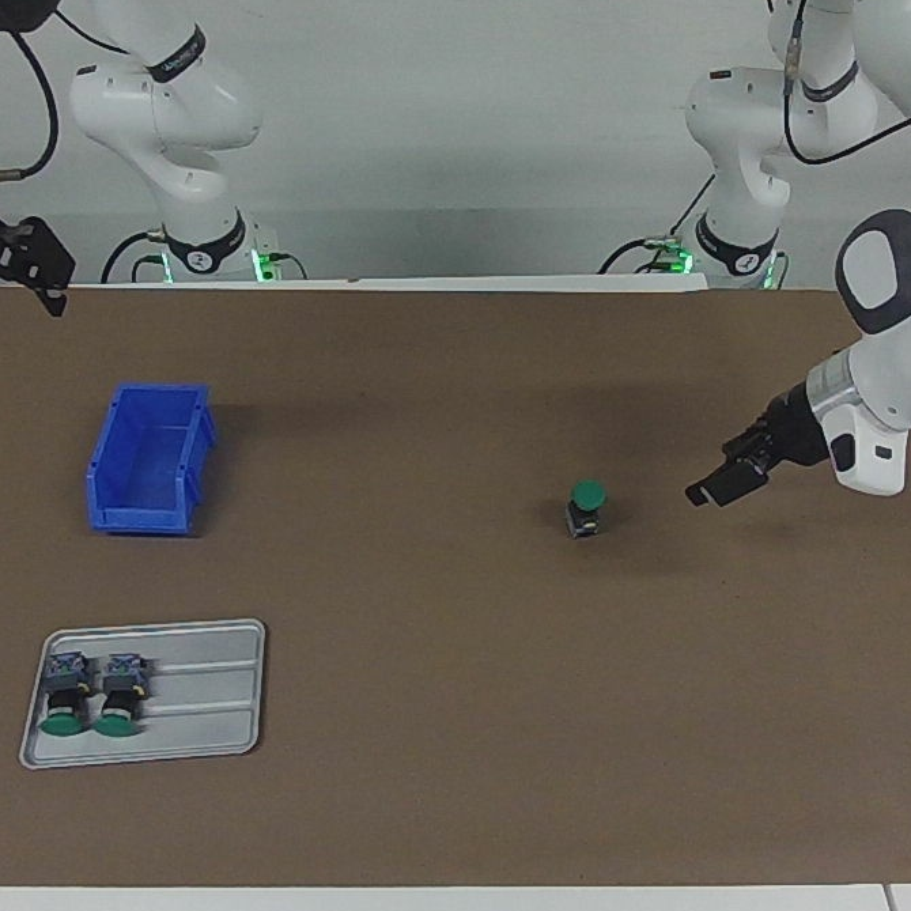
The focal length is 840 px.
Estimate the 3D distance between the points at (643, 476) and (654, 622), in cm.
19.8
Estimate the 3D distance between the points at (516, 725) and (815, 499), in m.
0.473
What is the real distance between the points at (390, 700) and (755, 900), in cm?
39.6
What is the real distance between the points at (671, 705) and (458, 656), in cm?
23.2
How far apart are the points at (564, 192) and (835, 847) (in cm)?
143.2
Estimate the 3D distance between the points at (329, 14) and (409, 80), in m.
0.193
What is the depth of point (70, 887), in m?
0.775
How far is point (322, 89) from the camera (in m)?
1.634
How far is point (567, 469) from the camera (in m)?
1.062
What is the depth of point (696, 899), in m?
0.779
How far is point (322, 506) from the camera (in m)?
1.021
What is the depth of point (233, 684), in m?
0.887
